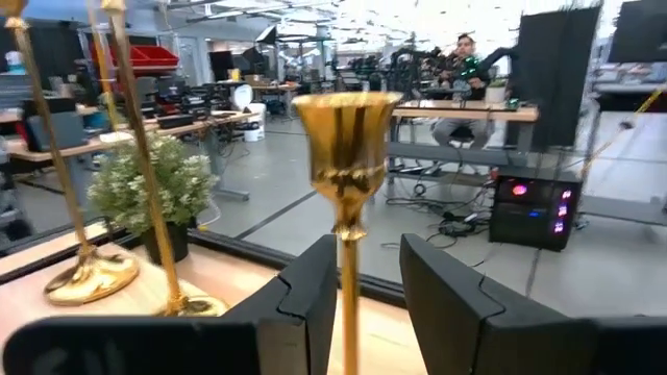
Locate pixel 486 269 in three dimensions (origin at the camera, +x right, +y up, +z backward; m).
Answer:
(0.917, -0.480, -2.046)

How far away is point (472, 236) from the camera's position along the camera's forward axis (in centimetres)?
243.2

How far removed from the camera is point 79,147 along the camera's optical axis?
6.223ft

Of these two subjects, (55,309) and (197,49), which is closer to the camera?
(55,309)

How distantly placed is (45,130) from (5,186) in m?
2.082

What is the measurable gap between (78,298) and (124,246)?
0.420m

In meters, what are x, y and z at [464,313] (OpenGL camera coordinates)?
(0.024, -0.023, -0.063)

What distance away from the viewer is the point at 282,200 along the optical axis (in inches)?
125.99

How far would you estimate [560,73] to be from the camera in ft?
9.532

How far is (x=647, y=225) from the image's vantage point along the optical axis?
251.3cm

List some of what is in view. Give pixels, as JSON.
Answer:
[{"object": "cup", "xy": [346, 141]}, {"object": "thin stem", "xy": [349, 273]}]

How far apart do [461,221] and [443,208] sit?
0.276 metres

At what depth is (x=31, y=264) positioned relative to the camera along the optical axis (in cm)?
56.0

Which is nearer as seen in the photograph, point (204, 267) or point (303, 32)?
point (204, 267)

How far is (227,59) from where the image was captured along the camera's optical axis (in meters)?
5.077

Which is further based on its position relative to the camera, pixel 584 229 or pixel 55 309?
pixel 584 229

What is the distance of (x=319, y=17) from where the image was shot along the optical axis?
16.614ft

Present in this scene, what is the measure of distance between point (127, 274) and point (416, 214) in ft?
8.840
